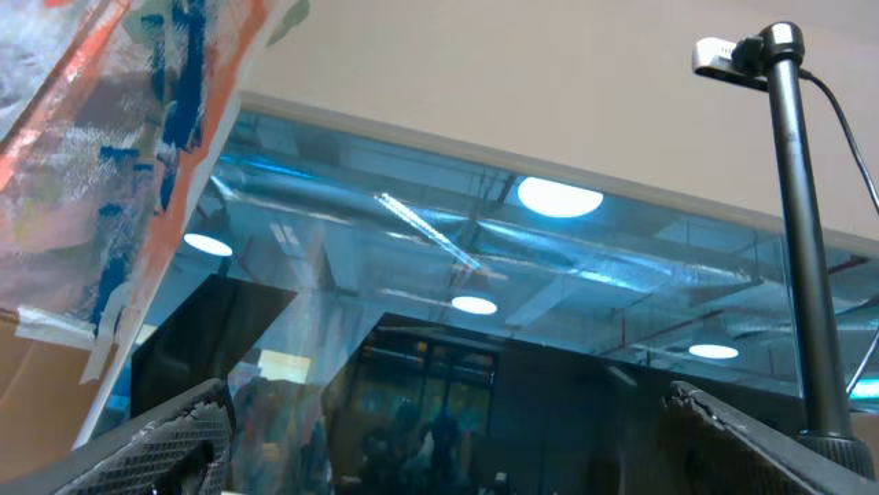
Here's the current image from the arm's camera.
The side offset from the fingertips to the black pole near (811, 321) works out to 233 millimetres to the right.
